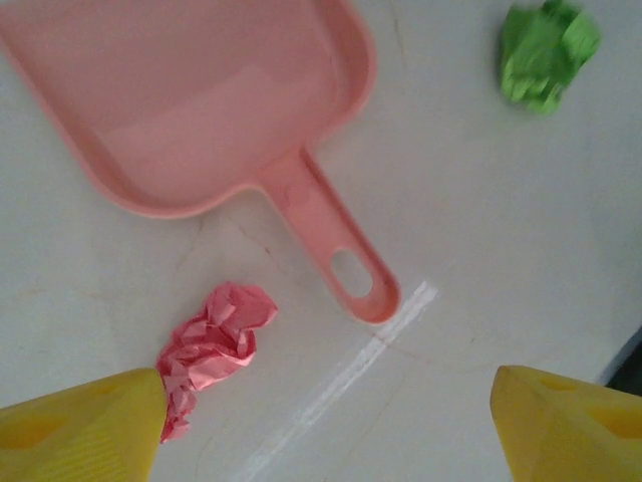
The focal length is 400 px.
the depth at the dustpan @ (x=202, y=100) in centimetres? A rough figure will do.
Answer:
19 cm.
How much distance separates the camera from point (x=588, y=321) in centimetres? A rough figure will do.
Answer:
24 cm.
Could you tell me how far apart point (x=11, y=128) and the dustpan @ (x=202, y=100) really are in centimetres? A rough figure will do.
Answer:
8 cm.
Point (x=588, y=321) is how far from point (x=413, y=90) in centimetres? A rough figure will do.
Answer:
17 cm.
Depth to point (x=125, y=326), please. [centimetres] A rough figure will do.
Answer:
18 cm.
For this photo, is point (x=599, y=336) or point (x=11, y=128) closer to the camera?
Answer:
Point (x=11, y=128).
Which of these two is further from the camera: point (x=617, y=378), point (x=262, y=258)?
Answer:
Point (x=617, y=378).
